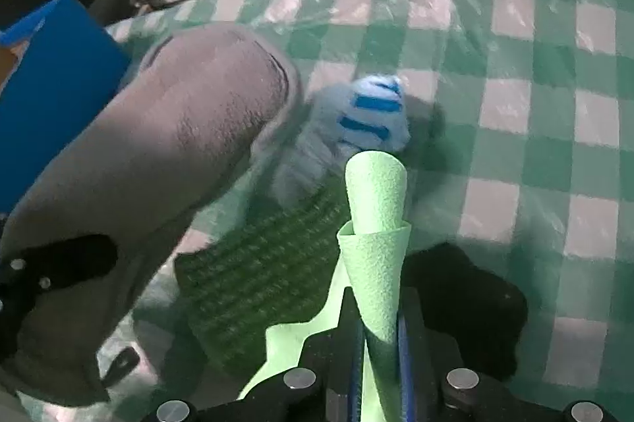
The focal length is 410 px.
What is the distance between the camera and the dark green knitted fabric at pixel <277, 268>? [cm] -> 19 centimeters.
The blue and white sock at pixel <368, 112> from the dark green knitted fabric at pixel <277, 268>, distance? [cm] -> 9 centimeters.
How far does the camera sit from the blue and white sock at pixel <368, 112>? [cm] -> 20 centimeters.
